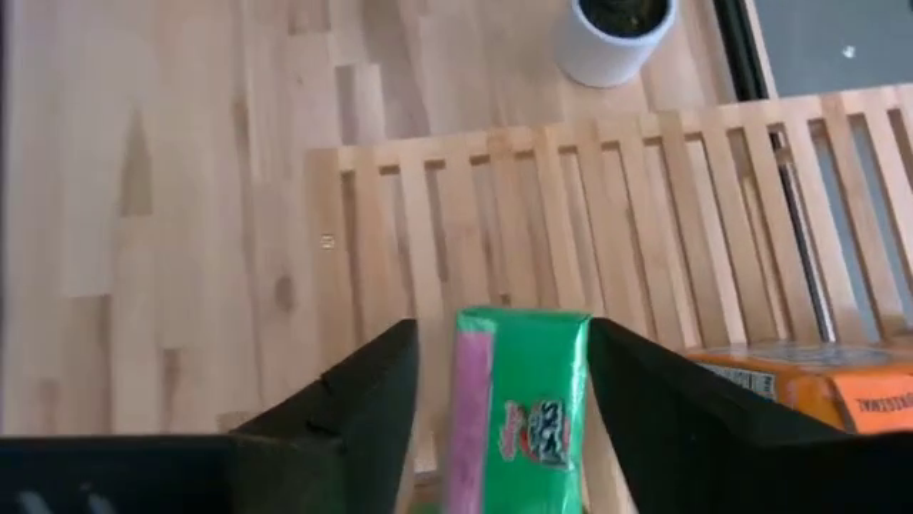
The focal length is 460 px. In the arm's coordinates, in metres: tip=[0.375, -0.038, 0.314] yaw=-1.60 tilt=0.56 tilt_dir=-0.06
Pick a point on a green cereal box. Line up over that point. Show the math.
Green cereal box: pixel (521, 407)
Going straight down, the gripper lands at: (496, 339)
Offset right in the image ≈ 0.008 m
Offset up in the image ≈ -0.020 m
Image right, in the arm's axes = (cos(yaw), sin(yaw)) = (cos(-1.60), sin(-1.60)) = (-0.029, -1.000)
Image up, in the arm's axes = (-sin(yaw), cos(yaw)) = (1.000, -0.029)
Move = offset right · image right + offset up · image up = 0.008 · (-0.029, -1.000) + (-0.020) · (1.000, -0.029) = (-0.020, -0.007) m
New position = tip + move = (0.375, -0.038) + (-0.020, -0.007) = (0.355, -0.045) m
Distance to move = √((-0.020)² + (-0.007)²) = 0.021 m
Lined up before the move (within 0.02 m)? 0.021 ≥ 0.02, so no
